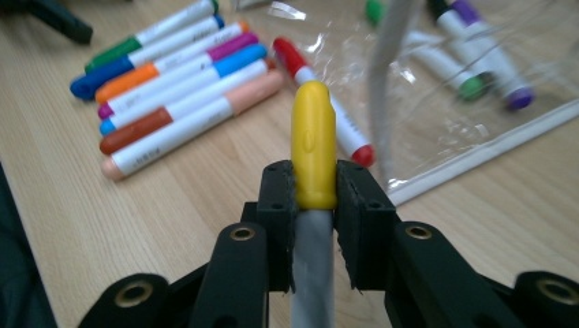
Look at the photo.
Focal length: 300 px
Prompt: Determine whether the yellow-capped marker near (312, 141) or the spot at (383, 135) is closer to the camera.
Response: the yellow-capped marker near (312, 141)

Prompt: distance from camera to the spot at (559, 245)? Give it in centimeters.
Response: 16 centimetres

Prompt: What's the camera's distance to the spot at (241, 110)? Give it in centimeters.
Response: 21 centimetres

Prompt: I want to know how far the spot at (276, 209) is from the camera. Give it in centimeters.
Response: 7 centimetres

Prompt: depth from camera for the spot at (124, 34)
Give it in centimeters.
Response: 27 centimetres

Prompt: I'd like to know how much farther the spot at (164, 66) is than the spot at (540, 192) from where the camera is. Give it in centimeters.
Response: 5 centimetres

